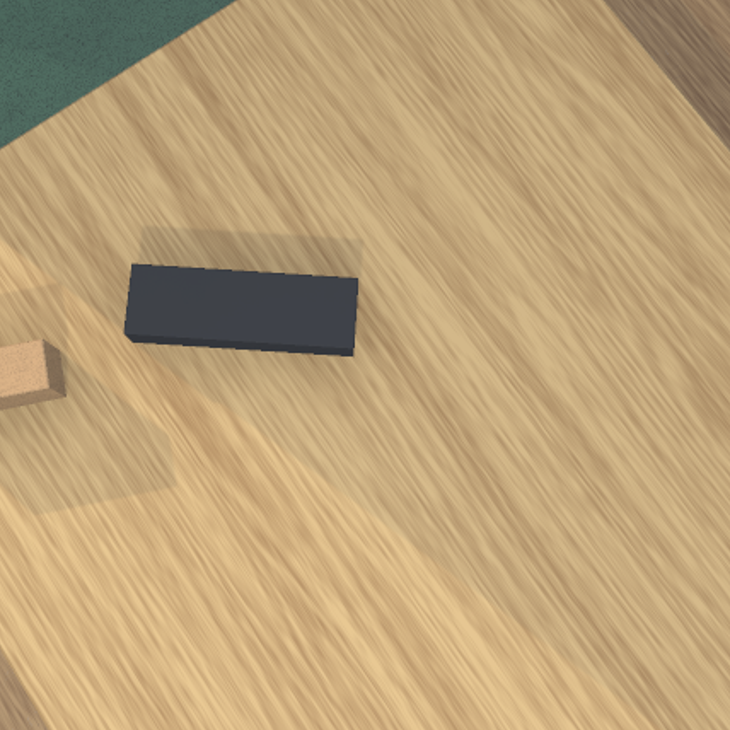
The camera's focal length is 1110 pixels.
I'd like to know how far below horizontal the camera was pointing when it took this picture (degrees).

81

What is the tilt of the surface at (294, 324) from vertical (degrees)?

90

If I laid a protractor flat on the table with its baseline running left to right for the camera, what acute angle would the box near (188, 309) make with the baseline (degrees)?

4

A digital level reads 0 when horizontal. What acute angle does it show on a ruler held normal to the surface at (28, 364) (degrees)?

90

